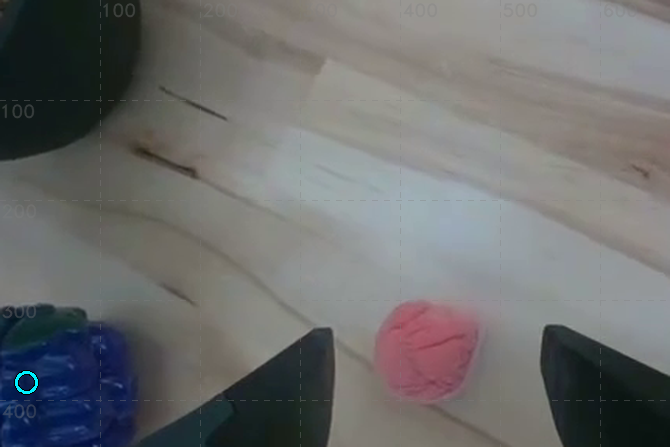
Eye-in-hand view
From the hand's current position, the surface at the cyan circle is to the left.
